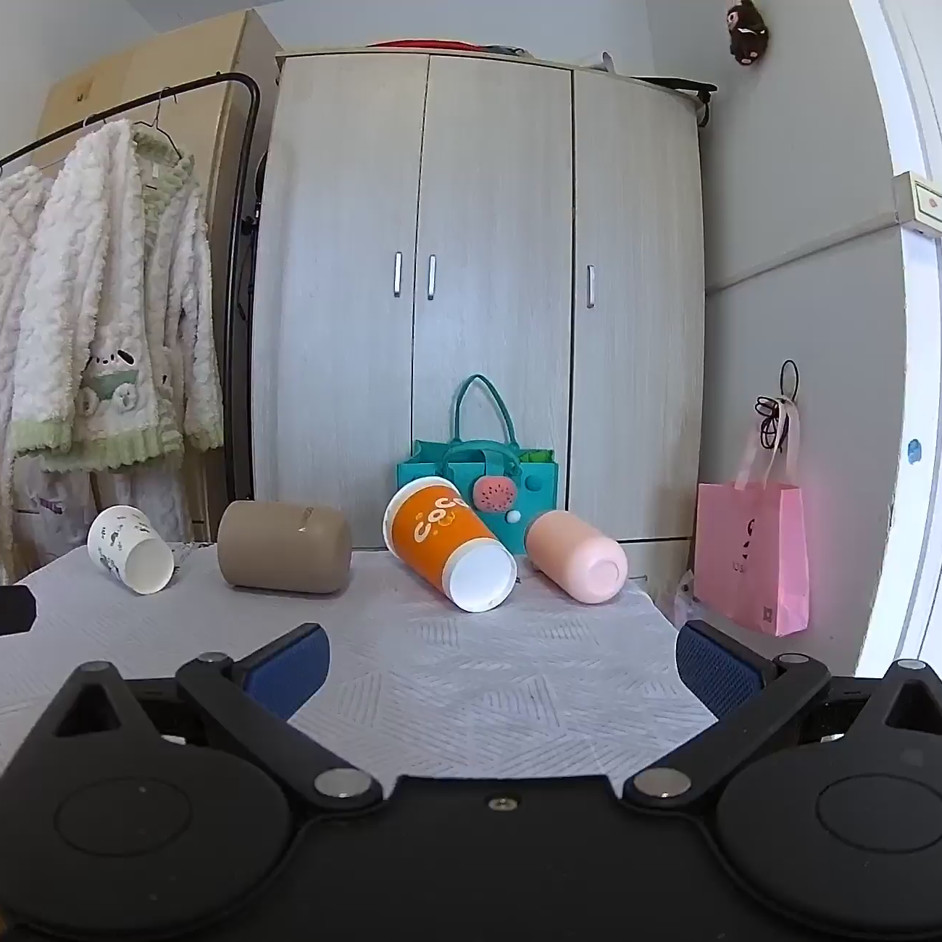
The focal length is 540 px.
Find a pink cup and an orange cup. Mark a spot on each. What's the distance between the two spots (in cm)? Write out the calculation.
Pink cup: at (585, 561), depth ~ 43.8 cm
Orange cup: at (431, 527), depth ~ 45.3 cm
Gap across the image ~ 13.0 cm
Depth gap = 45.3 - 43.8 = 1.5 cm
Distance = sqrt(gap across the image**2 + depth gap**2) = sqrt(13.0**2 + 1.5**2) = 13.1 cm
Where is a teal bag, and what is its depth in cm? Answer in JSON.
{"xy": [456, 459], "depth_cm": 105.7}
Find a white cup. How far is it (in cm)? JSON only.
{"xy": [125, 544], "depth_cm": 38.4}
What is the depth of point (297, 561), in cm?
41.4
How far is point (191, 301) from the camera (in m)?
0.916
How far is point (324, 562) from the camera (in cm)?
41.7
